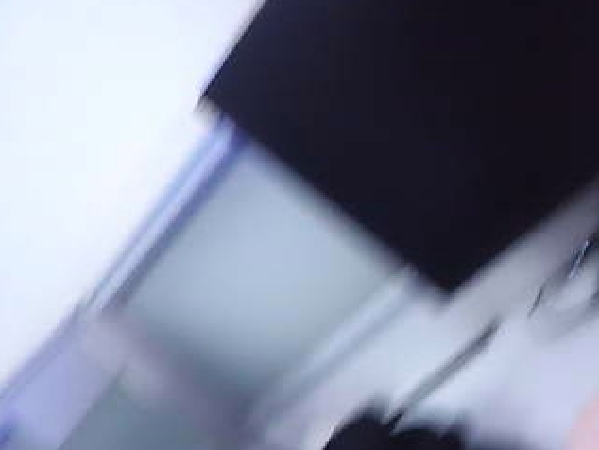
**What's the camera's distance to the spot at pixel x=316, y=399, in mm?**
1139mm

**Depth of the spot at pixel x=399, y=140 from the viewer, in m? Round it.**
0.80m

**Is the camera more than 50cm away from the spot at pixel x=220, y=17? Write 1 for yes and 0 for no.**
1

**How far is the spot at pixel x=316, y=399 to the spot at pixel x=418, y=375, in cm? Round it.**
18cm

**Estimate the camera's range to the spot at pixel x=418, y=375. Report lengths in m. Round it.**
1.02m

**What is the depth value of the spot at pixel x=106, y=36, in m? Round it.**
1.05m

